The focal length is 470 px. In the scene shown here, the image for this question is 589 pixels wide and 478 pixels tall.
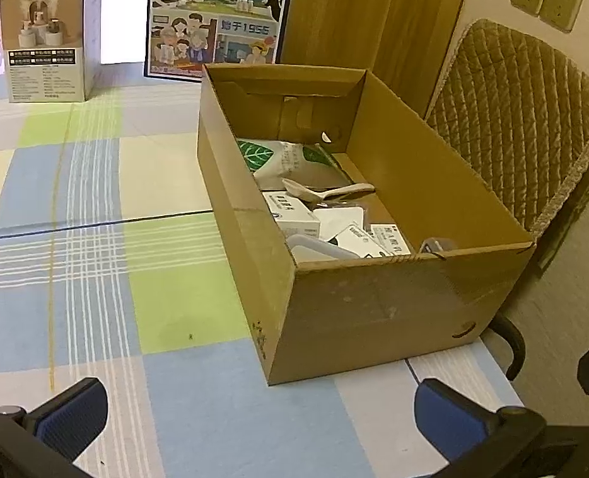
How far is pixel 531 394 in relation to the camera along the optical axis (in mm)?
905

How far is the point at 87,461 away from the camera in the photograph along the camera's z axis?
0.276m

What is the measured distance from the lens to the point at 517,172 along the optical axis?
0.811 m

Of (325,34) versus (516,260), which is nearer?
(516,260)

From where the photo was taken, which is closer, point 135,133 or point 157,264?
point 157,264

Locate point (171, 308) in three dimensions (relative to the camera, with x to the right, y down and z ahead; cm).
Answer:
(-10.6, 6.0, 39.6)

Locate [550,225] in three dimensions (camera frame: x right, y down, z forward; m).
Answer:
(0.490, -0.034, 0.810)

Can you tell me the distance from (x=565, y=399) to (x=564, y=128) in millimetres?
535

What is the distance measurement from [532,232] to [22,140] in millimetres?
829

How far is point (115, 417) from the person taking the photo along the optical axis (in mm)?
307

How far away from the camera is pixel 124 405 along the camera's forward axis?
31.6 centimetres

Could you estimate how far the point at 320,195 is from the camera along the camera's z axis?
0.513 m

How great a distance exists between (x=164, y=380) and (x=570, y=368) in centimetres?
82.3

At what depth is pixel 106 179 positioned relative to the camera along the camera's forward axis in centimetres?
51.4

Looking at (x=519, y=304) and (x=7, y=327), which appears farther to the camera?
(x=519, y=304)

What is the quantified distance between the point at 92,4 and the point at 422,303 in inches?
23.89

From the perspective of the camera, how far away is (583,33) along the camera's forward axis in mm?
693
